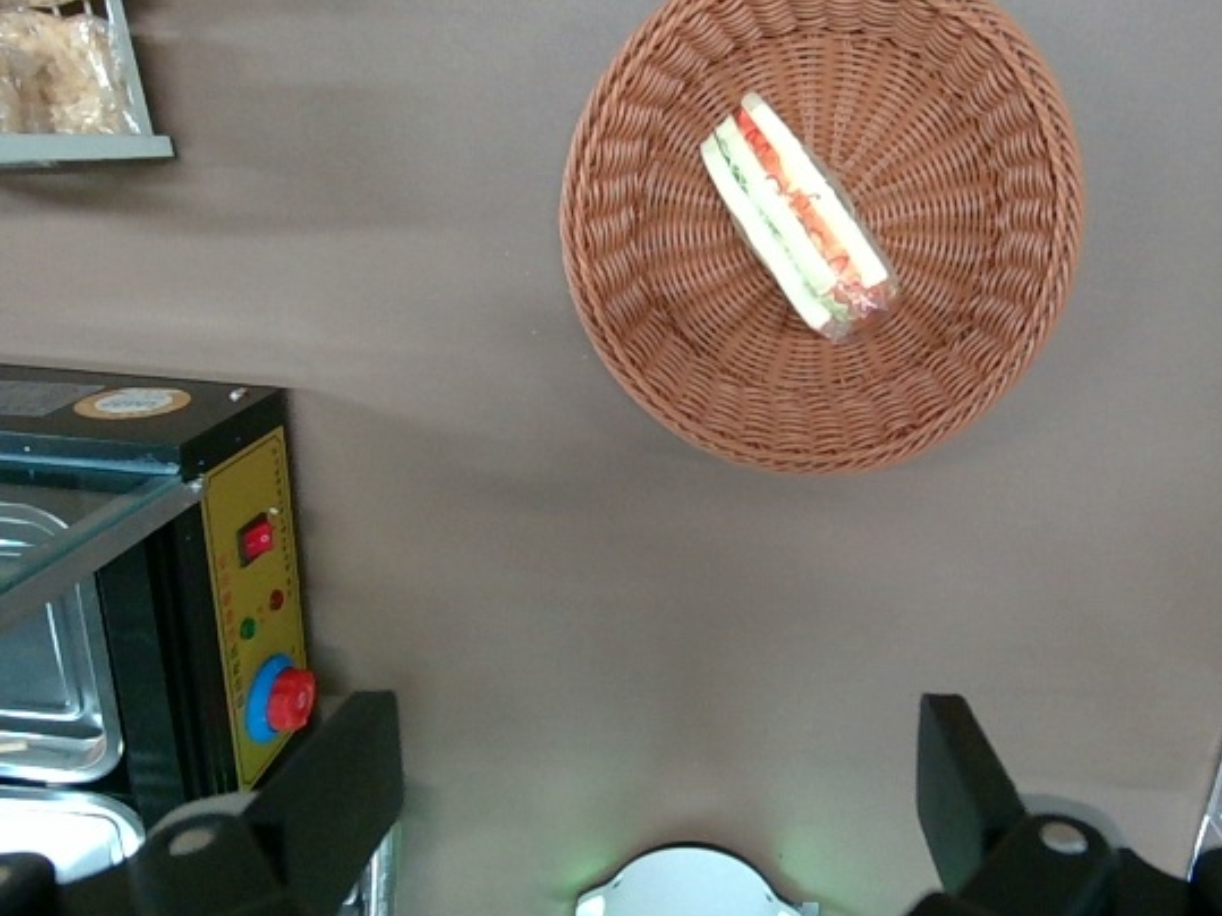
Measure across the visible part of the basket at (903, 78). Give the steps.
Physical span: about 28.8 cm
Edge pixels: (563, 208), (1080, 208)
Apparent span = 1080 - 563 = 517 px
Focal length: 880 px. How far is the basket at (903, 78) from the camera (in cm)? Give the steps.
Distance from the camera = focal length * physical span / apparent span = 880 * 28.8 / 517 = 49.0 cm
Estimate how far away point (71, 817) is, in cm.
56.1
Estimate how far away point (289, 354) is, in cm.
58.9
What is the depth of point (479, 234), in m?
0.558
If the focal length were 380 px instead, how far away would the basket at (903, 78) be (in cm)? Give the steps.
Distance from the camera = focal length * physical span / apparent span = 380 * 28.8 / 517 = 21.2 cm
